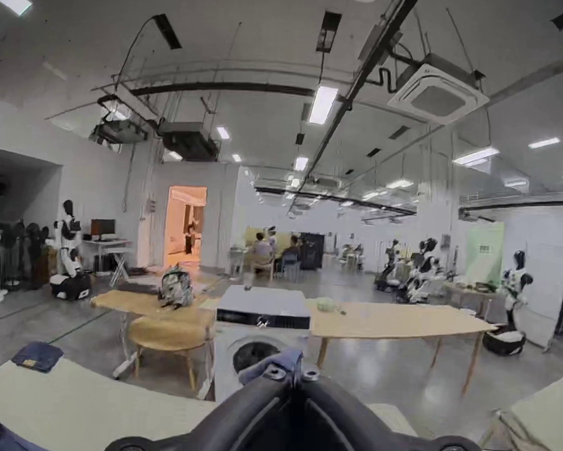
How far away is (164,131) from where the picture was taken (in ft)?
15.66

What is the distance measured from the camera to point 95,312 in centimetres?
251.2

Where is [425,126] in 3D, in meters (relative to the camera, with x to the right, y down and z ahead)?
(4.372, -3.232, 5.966)

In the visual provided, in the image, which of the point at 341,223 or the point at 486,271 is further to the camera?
the point at 341,223

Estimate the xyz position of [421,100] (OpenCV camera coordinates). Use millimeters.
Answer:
(1821, -1747, 2510)

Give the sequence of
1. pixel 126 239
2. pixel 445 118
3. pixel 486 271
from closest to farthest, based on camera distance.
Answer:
pixel 445 118
pixel 486 271
pixel 126 239

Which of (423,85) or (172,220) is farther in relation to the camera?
(172,220)

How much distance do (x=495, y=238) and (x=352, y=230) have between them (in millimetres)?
4662

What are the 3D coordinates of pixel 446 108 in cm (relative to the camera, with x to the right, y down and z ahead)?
(220.6, -169.7, 243.5)

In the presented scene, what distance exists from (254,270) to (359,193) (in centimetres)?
470.0

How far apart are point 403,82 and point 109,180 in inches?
257.28

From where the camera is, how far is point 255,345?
1316 mm

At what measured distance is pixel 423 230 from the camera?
19.091 ft

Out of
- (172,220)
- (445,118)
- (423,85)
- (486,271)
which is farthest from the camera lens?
(172,220)

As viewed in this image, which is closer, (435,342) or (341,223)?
(435,342)

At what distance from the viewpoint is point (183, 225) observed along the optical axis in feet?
22.05

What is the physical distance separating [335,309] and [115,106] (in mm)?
6066

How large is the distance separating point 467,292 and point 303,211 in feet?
17.99

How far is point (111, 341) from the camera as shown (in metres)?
1.92

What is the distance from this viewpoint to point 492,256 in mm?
3240

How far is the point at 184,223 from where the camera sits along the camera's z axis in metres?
6.74

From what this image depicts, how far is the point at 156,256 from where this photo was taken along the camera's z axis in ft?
20.02

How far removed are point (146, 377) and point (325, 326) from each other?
1595 mm
